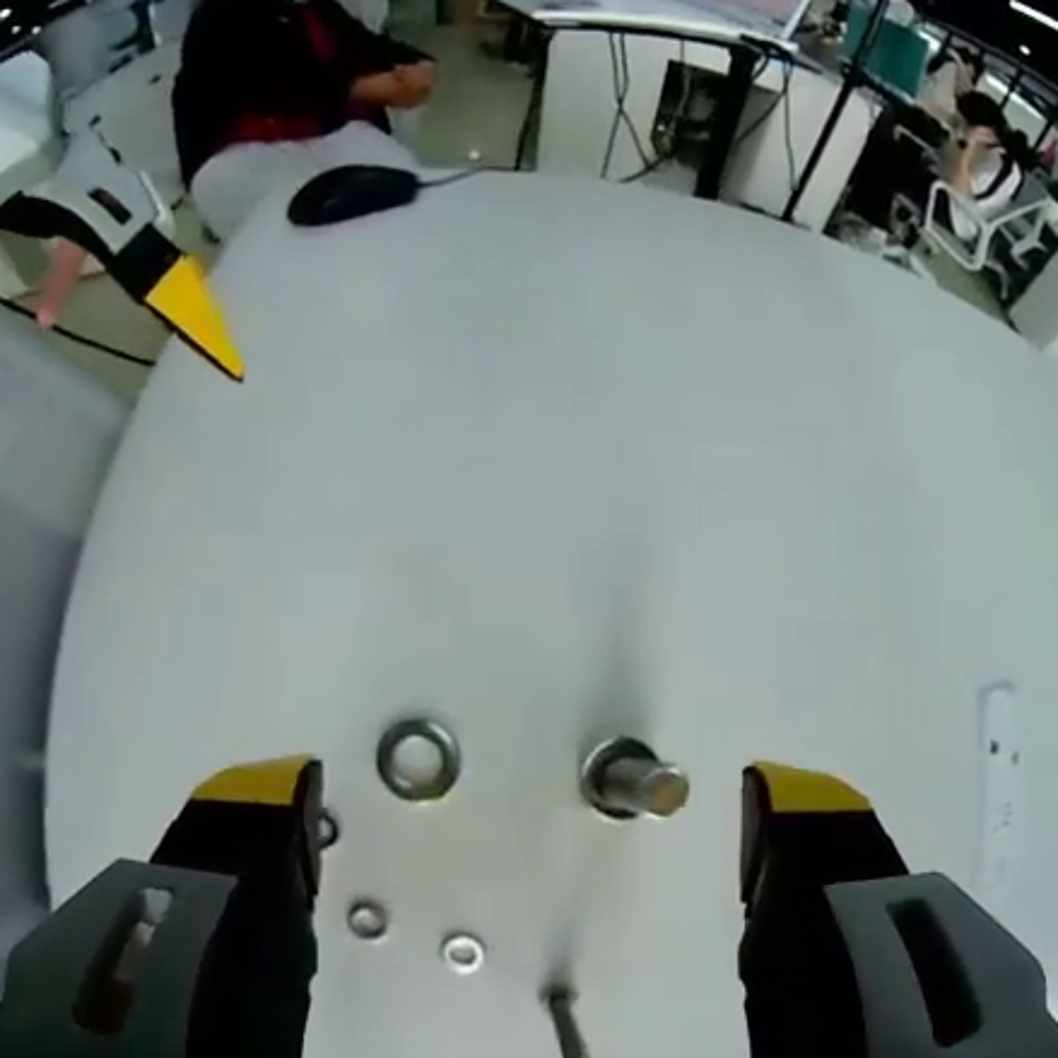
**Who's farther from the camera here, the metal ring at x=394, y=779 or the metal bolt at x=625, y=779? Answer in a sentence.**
The more distant is the metal ring.

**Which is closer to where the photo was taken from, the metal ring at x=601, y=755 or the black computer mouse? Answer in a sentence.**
That's the metal ring.

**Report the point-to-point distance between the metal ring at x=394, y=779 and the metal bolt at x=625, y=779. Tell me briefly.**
About 98 millimeters, straight-line.

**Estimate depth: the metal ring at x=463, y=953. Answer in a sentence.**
It's roughly 169 millimeters from the lens.

